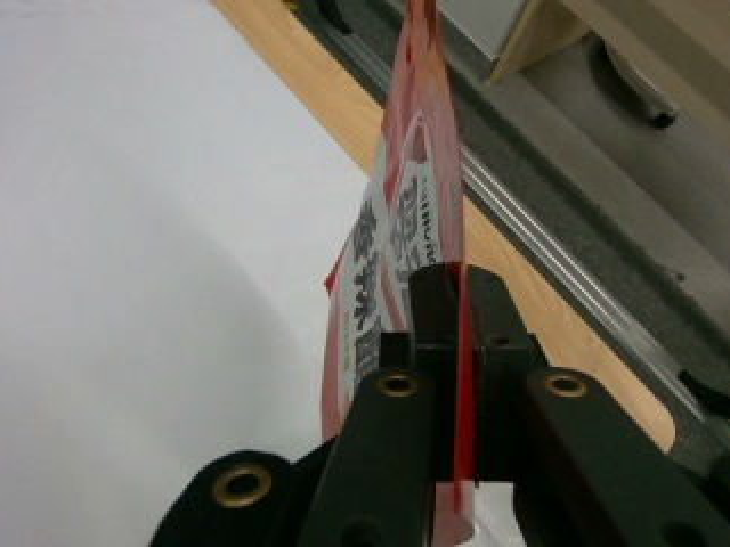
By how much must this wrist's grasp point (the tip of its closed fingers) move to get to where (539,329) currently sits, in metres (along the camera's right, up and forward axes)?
(0.143, -0.045, 0.336)

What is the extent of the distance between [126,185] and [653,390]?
1.198 m

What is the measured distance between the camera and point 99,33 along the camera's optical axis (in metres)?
0.477

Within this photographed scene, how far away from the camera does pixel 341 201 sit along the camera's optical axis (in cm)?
44.4

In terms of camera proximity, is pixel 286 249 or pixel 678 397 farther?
pixel 678 397

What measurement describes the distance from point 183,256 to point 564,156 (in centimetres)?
131.9

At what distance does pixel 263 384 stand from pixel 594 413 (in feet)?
1.043

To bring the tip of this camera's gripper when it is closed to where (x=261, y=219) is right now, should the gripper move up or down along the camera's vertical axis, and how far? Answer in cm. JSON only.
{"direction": "up", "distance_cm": 5.1}

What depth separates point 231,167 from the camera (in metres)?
0.437

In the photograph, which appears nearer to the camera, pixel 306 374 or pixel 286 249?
pixel 306 374

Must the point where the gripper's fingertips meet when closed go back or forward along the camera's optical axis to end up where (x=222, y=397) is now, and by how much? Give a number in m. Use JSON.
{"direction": "forward", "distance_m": 0.237}

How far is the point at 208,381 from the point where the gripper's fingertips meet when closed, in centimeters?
27.9

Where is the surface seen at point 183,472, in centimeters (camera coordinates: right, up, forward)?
(-11.4, -12.6, 32.2)

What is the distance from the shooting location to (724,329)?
1.258m

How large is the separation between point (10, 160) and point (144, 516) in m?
0.285

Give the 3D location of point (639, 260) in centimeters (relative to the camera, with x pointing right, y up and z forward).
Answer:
(75.9, 3.5, 130.6)

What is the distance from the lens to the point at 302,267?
0.406 metres

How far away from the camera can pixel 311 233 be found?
42.3cm

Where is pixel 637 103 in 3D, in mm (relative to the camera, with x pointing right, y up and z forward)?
(939, 587, 1626)

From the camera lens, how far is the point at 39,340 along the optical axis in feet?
1.124

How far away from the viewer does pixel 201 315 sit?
37.2cm

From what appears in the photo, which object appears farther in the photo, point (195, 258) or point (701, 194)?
point (701, 194)

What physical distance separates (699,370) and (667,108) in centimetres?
88.0

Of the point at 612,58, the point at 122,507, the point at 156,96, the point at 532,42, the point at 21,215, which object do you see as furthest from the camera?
the point at 612,58

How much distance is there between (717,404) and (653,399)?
2.929ft

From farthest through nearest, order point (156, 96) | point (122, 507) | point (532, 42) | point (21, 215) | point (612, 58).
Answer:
1. point (612, 58)
2. point (532, 42)
3. point (156, 96)
4. point (21, 215)
5. point (122, 507)

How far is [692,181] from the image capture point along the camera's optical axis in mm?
1504
